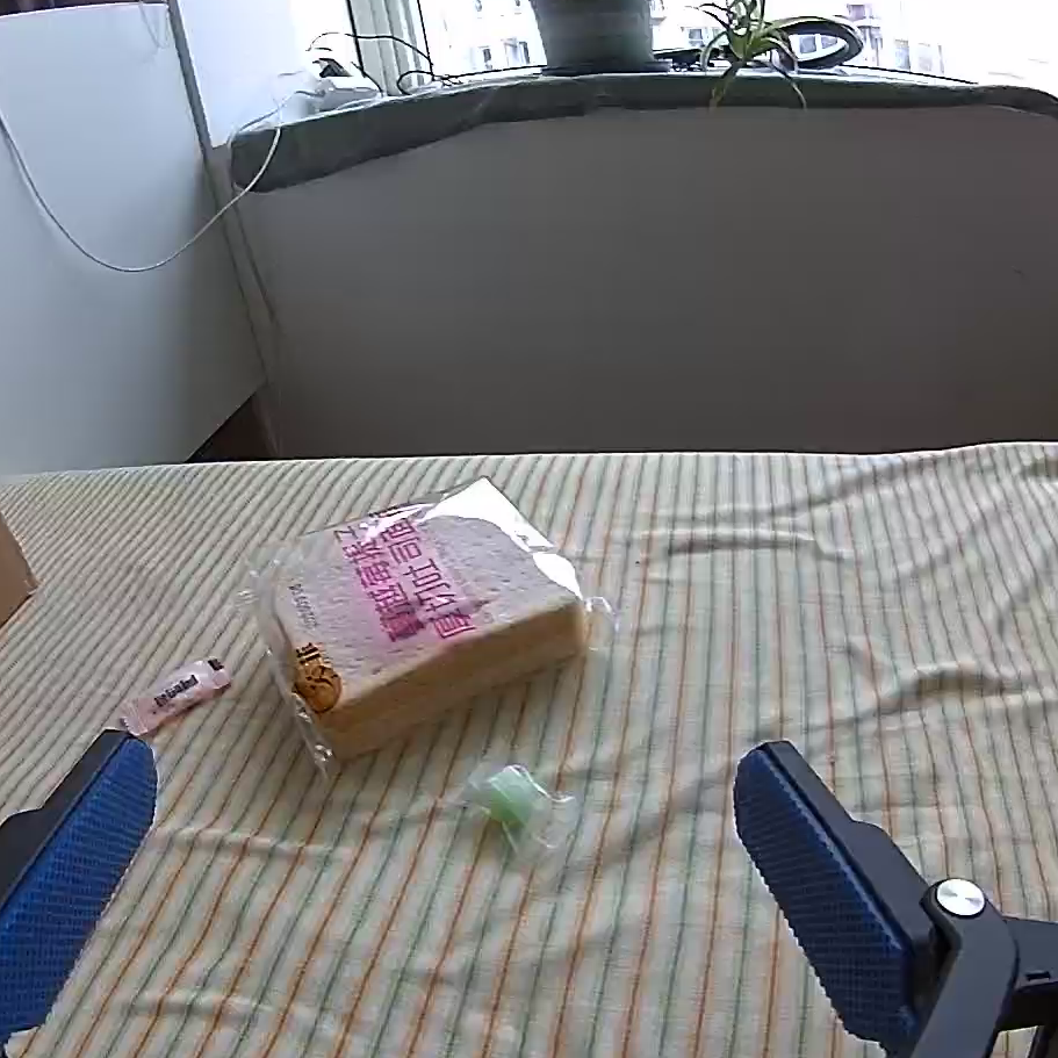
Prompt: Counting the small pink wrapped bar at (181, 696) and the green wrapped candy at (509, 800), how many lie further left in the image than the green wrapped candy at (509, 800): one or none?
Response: one

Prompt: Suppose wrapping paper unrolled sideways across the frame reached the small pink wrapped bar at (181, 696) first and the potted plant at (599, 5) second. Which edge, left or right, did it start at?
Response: left

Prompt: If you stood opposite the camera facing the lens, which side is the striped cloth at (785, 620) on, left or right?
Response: left

